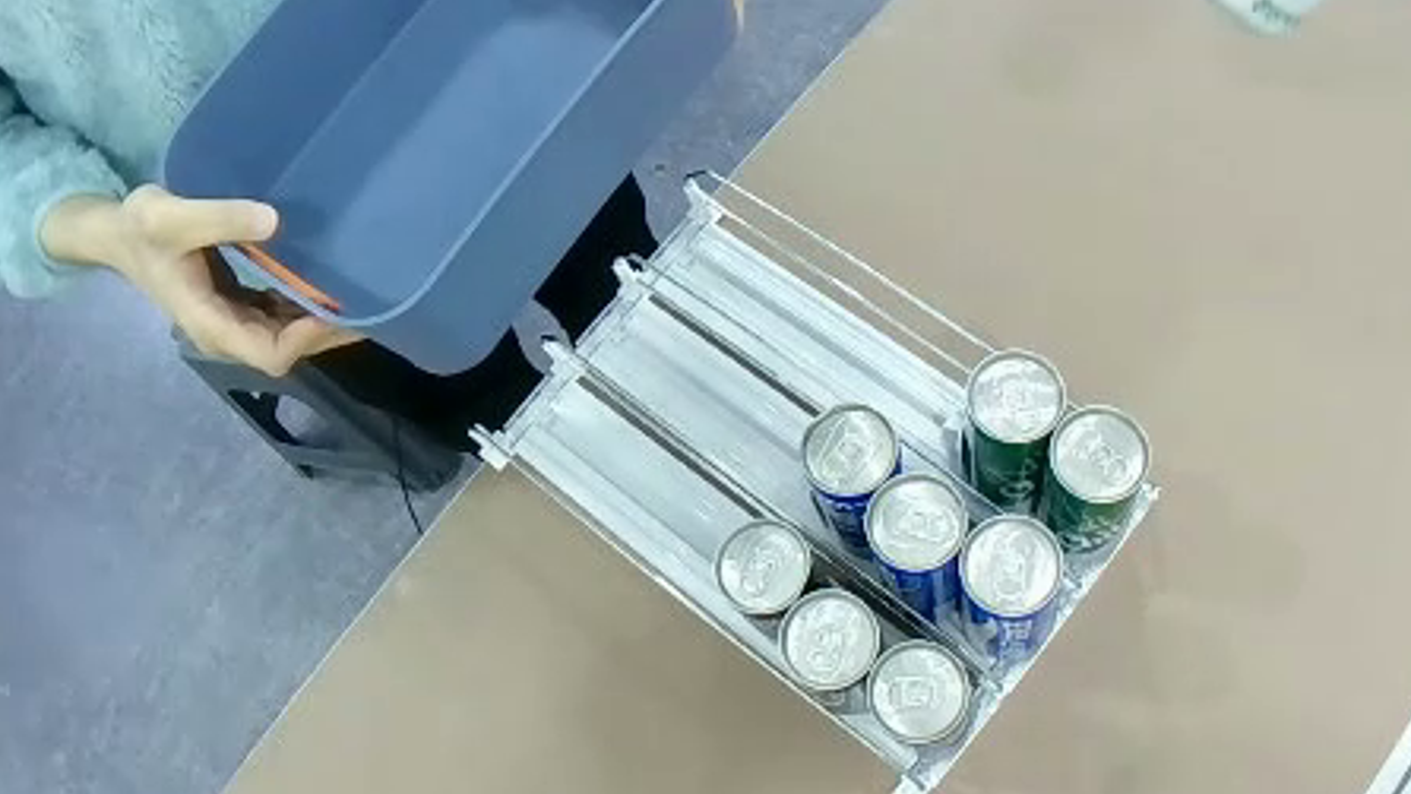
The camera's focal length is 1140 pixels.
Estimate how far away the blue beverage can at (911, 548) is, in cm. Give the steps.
True span ≈ 4.4 cm
Edge pixels: (871, 548), (960, 548)
Span in the image = 960 - 871 = 89 px
Depth = focal length * true span / span in the image = 1140 * 4.4 / 89 = 56.4 cm
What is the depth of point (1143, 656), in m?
0.654
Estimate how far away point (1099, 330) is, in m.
0.710
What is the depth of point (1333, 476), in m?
0.651
